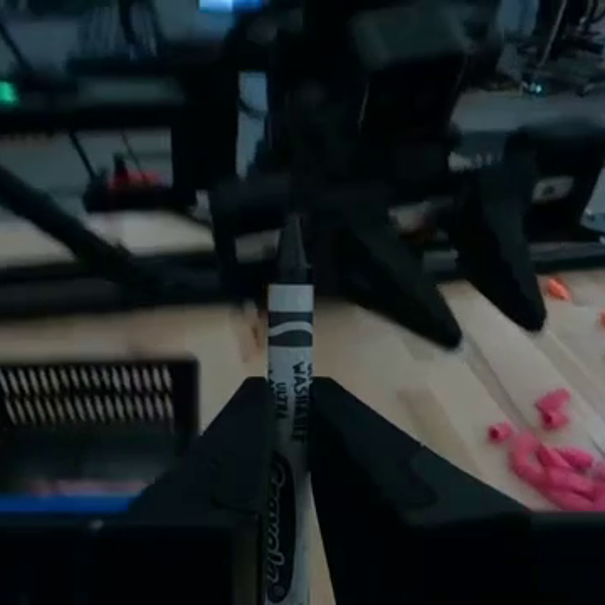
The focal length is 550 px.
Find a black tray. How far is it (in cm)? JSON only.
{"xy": [64, 420], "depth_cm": 38.1}
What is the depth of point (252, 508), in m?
0.060
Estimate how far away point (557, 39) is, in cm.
400.6
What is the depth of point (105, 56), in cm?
84.1
